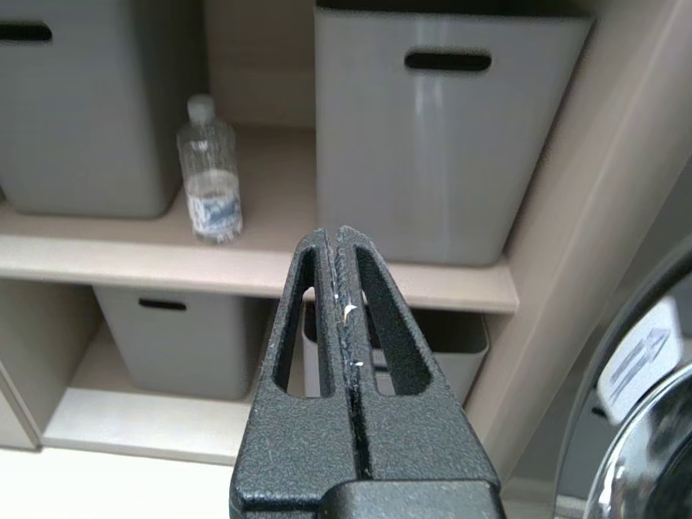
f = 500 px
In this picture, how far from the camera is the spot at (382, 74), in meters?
0.464 meters
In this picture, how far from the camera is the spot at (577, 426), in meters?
0.440 meters
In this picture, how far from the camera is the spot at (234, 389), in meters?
0.904 meters
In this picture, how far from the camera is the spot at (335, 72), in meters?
0.467 meters
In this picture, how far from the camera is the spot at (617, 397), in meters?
0.383 meters
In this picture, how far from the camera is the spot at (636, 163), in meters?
0.425 meters
